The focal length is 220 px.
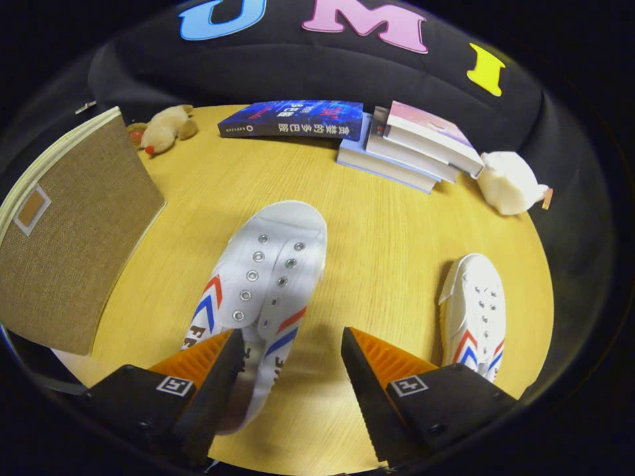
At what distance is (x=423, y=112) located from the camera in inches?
14.31

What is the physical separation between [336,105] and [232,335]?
465mm

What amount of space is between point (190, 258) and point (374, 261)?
199 mm

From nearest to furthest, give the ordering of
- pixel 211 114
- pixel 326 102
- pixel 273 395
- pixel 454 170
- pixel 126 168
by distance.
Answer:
pixel 273 395, pixel 126 168, pixel 454 170, pixel 326 102, pixel 211 114

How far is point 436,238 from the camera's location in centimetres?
25.3

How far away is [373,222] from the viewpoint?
25.8cm

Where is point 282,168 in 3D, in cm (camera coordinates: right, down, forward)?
(-5.2, -12.3, 31.3)

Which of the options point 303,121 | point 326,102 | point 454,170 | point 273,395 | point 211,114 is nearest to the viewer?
point 273,395

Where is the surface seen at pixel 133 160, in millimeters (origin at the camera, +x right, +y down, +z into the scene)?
(-200, -103, 162)

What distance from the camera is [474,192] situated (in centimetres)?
34.2

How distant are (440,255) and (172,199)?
0.37 metres

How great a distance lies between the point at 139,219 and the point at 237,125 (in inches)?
10.37

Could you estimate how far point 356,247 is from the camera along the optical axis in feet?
0.76

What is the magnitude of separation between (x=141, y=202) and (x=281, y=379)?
26.8 centimetres

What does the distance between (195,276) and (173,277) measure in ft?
0.09

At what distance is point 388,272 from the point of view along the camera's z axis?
0.710 ft

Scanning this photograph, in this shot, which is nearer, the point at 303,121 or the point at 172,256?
the point at 172,256

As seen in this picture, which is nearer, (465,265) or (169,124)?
(465,265)

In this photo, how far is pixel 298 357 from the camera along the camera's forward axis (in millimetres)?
156

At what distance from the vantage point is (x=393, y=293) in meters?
0.20

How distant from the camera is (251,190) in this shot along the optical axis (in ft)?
0.91

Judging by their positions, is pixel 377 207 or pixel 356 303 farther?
pixel 377 207

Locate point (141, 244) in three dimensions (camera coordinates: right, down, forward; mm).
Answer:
(-219, 6, 208)
